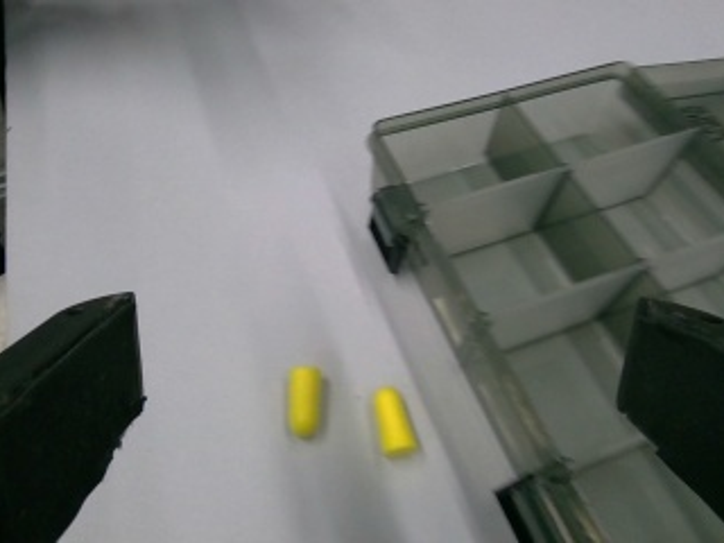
What's the z-distance of pixel [709, 338] from the camera?
Options: 0.073 m | 0.148 m
0.073 m
the depth at pixel [326, 345]?
Options: 0.347 m | 0.201 m | 0.117 m
0.201 m
What's the distance between pixel [709, 338] and pixel [326, 345]?
Options: 0.070 m | 0.145 m | 0.301 m
0.145 m
